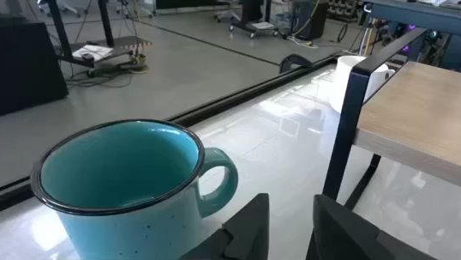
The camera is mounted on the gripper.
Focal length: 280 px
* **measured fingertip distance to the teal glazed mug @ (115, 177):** 19.3 centimetres
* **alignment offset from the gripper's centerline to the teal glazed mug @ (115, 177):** left by 14.3 centimetres, down by 4.3 centimetres
